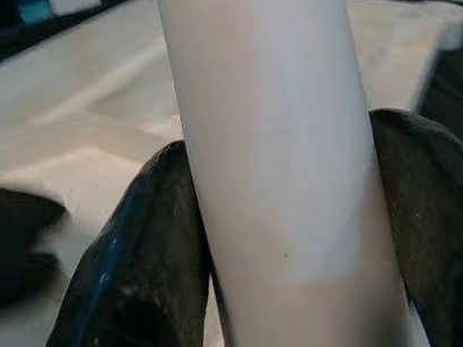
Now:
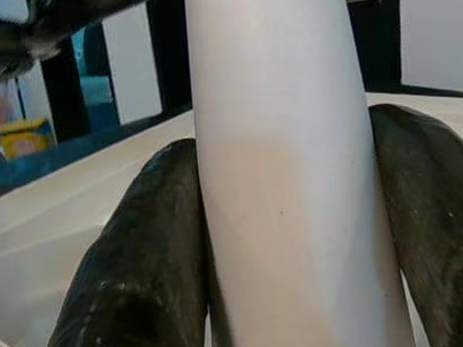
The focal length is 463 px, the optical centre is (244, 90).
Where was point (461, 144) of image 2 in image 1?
on the gripper
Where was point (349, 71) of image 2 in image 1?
moved
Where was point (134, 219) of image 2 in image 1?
on the gripper
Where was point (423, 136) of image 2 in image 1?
on the gripper
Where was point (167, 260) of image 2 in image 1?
on the gripper
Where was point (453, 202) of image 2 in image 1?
on the gripper
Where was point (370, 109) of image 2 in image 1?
on the gripper
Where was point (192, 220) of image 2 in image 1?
on the gripper
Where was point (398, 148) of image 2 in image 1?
on the gripper
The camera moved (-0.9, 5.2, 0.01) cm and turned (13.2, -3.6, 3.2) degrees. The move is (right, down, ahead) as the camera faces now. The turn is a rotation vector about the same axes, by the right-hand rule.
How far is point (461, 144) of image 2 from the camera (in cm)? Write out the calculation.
In image 1: it moves with the camera, so can't triangulate
Depth ≈ 7.1 cm
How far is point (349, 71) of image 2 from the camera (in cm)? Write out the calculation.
In image 1: it moved, so can't triangulate
Depth ≈ 8.0 cm
